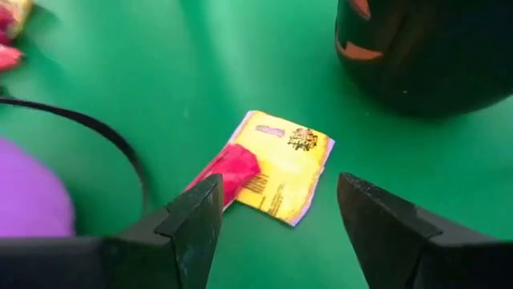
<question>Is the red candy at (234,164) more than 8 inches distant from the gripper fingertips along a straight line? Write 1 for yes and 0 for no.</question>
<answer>0</answer>
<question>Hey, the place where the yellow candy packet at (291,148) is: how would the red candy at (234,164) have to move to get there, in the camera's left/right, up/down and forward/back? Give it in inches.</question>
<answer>right 1.7, up 0.4, forward 0.8</answer>
